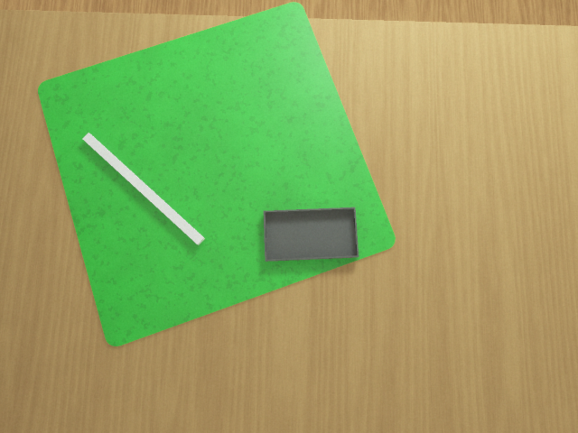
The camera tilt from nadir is 10 degrees.
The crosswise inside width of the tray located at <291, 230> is 5 centimeters.
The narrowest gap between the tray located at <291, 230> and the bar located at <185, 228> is 7 centimeters.
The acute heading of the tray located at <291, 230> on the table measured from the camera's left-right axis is 2 degrees.
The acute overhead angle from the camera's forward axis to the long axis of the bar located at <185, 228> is 49 degrees.
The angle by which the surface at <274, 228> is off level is 0 degrees.
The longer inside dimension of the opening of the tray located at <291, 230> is 10 centimeters.
